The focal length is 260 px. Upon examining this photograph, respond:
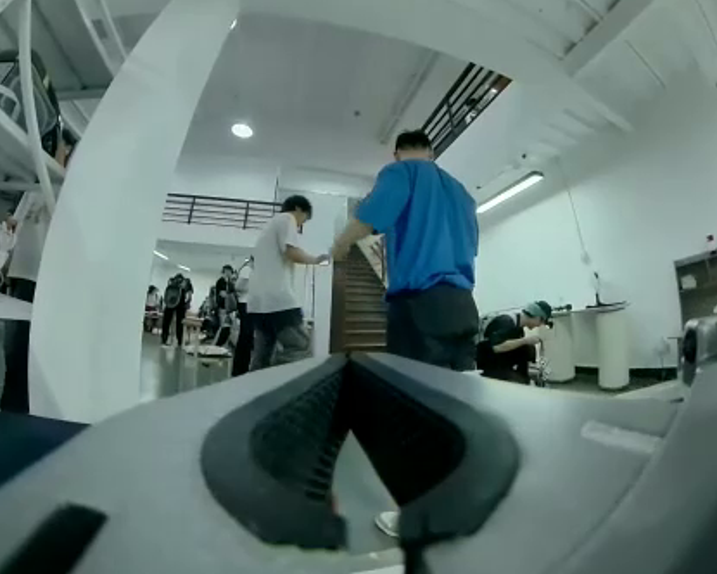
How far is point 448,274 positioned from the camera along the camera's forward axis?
83.6 centimetres

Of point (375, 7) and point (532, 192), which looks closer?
point (375, 7)

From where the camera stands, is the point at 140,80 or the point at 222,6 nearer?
the point at 140,80

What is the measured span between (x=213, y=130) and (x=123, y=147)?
6365 millimetres

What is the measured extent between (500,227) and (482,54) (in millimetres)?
2811

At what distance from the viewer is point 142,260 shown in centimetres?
62.4

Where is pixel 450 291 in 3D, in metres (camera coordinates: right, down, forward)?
(0.298, 0.019, 0.844)

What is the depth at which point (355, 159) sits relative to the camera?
6640 mm

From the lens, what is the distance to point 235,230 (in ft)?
16.930

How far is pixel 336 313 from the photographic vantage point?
244.1 cm

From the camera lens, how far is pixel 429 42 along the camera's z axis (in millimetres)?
1061

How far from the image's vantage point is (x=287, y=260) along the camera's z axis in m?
1.665

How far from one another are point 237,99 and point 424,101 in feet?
13.571

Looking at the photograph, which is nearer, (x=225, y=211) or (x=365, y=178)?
(x=225, y=211)

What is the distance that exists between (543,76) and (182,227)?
6289 millimetres

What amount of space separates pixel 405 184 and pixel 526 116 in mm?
2118

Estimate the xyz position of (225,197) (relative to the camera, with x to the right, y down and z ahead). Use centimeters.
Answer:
(-303.6, -194.6, 523.0)

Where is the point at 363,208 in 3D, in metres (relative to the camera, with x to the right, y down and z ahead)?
(0.020, -0.261, 0.843)

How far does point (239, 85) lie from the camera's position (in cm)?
388.7

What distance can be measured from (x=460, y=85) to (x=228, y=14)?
3.081m

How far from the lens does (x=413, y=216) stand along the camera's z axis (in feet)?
2.735

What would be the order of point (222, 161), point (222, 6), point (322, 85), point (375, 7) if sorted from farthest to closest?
point (222, 161) > point (322, 85) > point (375, 7) > point (222, 6)

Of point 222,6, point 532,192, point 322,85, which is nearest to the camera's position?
point 222,6
